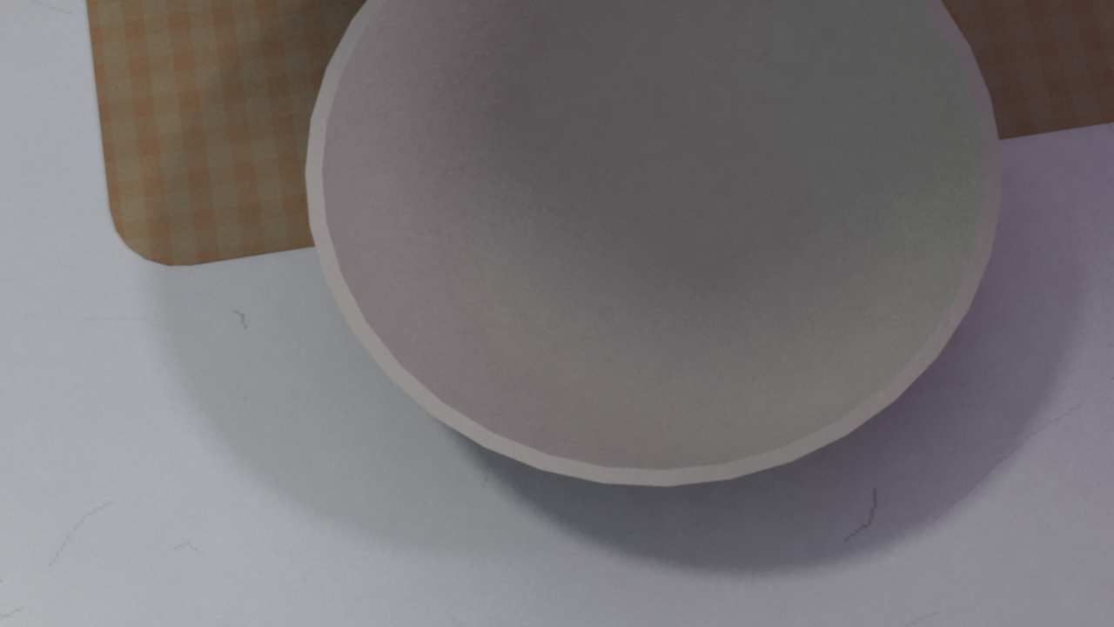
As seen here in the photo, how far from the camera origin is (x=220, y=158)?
581 millimetres

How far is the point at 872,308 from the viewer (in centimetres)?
55.2

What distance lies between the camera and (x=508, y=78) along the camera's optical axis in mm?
578

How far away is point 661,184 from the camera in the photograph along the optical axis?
0.572 meters

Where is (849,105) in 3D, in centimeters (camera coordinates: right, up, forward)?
(5.5, 3.9, 57.1)

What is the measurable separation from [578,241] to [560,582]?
66mm

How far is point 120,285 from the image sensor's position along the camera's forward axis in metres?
0.571

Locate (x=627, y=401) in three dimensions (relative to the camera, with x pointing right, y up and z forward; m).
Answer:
(0.013, -0.016, 0.552)

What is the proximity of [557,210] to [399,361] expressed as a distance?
0.057m

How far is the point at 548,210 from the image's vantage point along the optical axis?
570 millimetres

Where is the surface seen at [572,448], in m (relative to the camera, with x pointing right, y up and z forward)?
(0.003, -0.024, 0.532)

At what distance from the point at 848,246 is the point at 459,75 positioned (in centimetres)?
8.0

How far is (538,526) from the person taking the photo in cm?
54.9

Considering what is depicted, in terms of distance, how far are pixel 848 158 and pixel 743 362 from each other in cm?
4.5

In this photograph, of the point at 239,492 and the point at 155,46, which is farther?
the point at 155,46

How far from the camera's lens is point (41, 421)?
0.560 m

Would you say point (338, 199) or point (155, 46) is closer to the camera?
point (338, 199)

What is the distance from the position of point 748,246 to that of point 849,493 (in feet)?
0.168

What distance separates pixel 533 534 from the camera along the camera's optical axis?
548mm

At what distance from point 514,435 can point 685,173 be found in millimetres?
73
